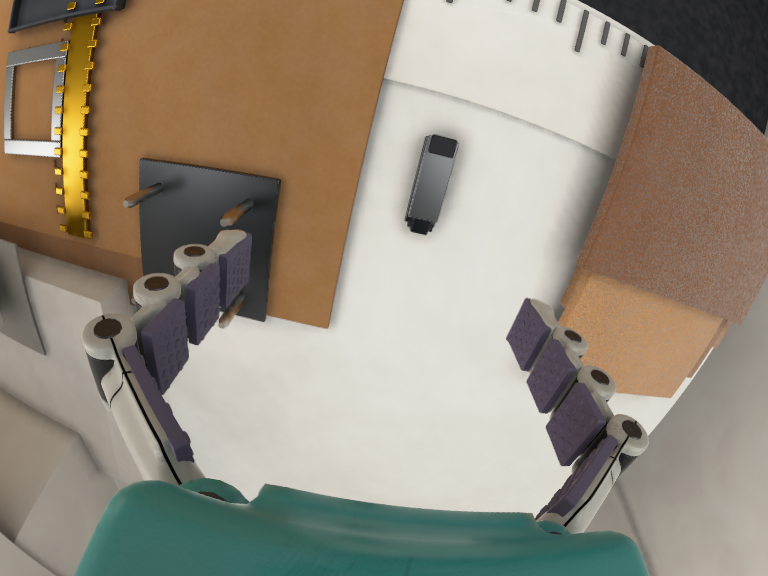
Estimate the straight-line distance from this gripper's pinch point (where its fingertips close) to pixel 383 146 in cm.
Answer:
22.9

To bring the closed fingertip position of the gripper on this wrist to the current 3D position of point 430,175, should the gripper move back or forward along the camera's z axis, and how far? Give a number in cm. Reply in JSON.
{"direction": "forward", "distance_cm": 18.0}

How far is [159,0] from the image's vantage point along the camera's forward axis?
0.795ft

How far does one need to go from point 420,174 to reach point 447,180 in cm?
2.6

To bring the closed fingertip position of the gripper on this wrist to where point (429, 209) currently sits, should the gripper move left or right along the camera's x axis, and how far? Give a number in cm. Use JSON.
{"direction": "right", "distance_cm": 4.3}

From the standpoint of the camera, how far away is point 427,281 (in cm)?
40.2

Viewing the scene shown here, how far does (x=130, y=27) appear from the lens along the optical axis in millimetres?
253

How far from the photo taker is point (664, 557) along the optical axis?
0.95 m

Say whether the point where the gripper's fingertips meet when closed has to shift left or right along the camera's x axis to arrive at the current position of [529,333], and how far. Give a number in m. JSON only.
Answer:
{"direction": "right", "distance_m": 0.057}

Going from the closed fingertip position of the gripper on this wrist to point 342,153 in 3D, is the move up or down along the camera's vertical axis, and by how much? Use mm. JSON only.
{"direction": "up", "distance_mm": 127}

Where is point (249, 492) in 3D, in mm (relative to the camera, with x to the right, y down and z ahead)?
(-279, 424, 641)

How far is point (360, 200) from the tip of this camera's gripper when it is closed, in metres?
0.23

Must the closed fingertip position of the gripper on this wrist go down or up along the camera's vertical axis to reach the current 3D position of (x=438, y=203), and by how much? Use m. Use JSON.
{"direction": "up", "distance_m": 0.082}

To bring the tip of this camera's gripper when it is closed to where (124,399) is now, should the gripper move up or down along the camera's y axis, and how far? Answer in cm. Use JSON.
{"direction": "down", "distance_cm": 2.4}

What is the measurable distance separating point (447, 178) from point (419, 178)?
0.087 feet

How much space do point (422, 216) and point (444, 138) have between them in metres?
0.08

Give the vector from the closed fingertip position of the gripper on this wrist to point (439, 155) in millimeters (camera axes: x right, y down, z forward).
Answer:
(50, -123, 171)

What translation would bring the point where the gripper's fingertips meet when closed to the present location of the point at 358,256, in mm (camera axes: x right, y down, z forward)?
(-29, -34, 240)

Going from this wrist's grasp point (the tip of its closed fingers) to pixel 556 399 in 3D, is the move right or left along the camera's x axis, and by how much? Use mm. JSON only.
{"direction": "right", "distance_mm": 59}

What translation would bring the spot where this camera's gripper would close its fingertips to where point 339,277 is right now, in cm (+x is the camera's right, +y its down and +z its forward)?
(-5.1, -1.2, 25.2)
